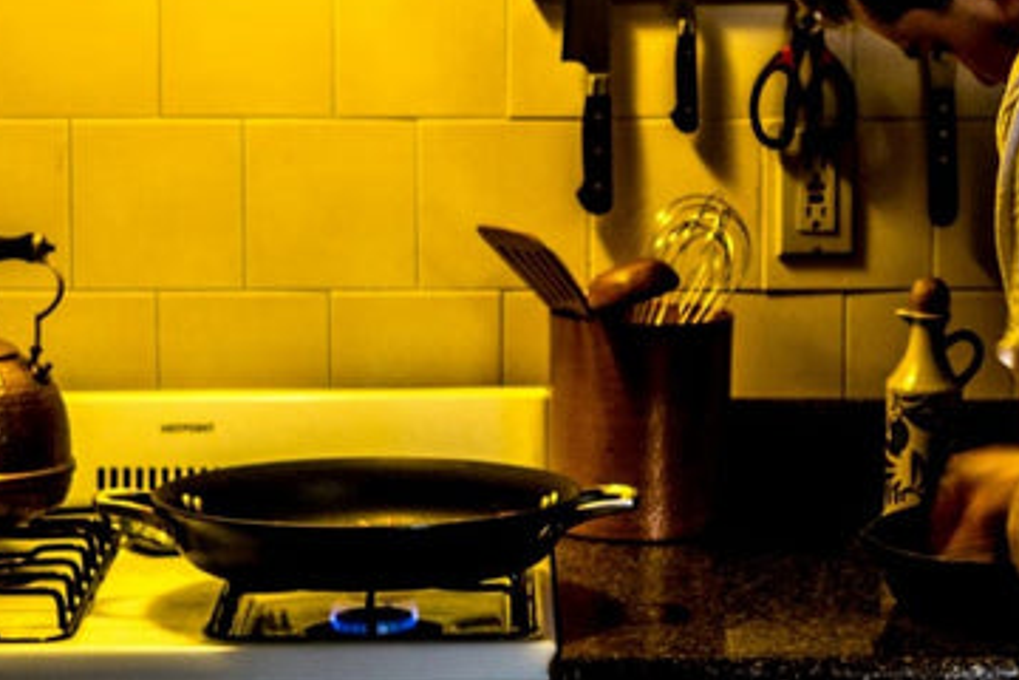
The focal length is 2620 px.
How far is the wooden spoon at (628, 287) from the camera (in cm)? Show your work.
Edge pixels: (588, 307), (672, 266)
Actual size across the line of sight ≈ 9.1 cm
Size in pixels = √((672 − 588)² + (307 − 266)²) = 93 px
Distance = focal length × actual size ÷ size in pixels = 2620 × 9.1 ÷ 93 = 256.4 cm
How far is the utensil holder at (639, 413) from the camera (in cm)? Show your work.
Edge pixels: (639, 319), (639, 543)
Actual size across the line of sight ≈ 21.9 cm
Size in pixels = 543 − 319 = 224 px
Distance = focal length × actual size ÷ size in pixels = 2620 × 21.9 ÷ 224 = 256.2 cm
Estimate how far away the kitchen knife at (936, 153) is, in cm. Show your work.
Edge pixels: (936, 57), (945, 229)
Actual size across the line of sight ≈ 18.3 cm
Size in pixels = √((945 − 936)² + (229 − 57)²) = 172 px
Distance = focal length × actual size ÷ size in pixels = 2620 × 18.3 ÷ 172 = 278.8 cm
